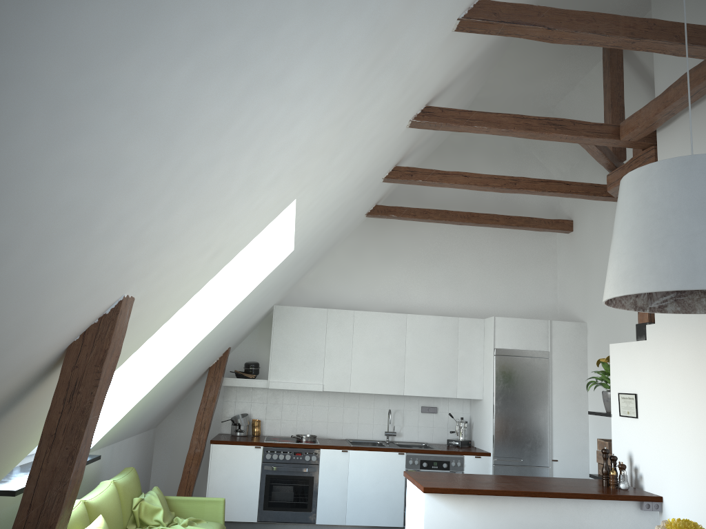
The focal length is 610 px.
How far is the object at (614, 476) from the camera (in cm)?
450.1
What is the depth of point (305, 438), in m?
6.641
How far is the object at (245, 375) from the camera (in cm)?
683.3
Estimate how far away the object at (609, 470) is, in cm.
459.2
